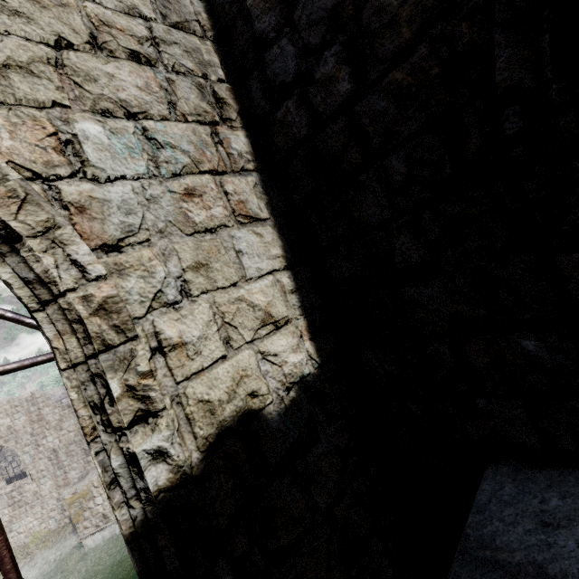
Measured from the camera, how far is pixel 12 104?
147cm

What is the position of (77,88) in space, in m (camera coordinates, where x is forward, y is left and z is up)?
(1.69, 1.24, 1.18)

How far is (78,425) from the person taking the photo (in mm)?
21484

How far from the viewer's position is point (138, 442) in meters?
1.40

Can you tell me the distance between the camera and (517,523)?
142 centimetres

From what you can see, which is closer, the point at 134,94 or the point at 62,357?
the point at 62,357

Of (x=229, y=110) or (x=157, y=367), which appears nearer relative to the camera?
(x=157, y=367)

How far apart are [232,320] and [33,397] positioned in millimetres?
27671

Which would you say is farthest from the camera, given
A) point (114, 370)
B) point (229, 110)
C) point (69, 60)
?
point (229, 110)

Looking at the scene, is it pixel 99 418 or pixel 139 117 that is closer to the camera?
pixel 99 418

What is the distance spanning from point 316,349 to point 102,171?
1.84 meters

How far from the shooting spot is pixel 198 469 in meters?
1.55

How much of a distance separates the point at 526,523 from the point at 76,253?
2.55m

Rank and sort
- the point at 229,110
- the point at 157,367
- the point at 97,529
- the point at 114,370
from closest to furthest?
the point at 114,370, the point at 157,367, the point at 229,110, the point at 97,529

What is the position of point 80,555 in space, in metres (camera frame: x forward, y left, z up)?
(17.69, 12.80, -16.28)

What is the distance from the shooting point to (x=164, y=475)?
142cm

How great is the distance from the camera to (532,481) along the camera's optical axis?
159cm

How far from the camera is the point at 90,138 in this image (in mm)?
1665

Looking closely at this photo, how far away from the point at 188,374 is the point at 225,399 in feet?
0.90

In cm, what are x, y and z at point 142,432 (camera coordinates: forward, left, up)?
(142, 72, -70)

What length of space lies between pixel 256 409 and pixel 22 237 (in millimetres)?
1521

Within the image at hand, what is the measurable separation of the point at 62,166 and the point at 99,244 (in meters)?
0.46

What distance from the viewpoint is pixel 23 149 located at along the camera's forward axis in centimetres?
145
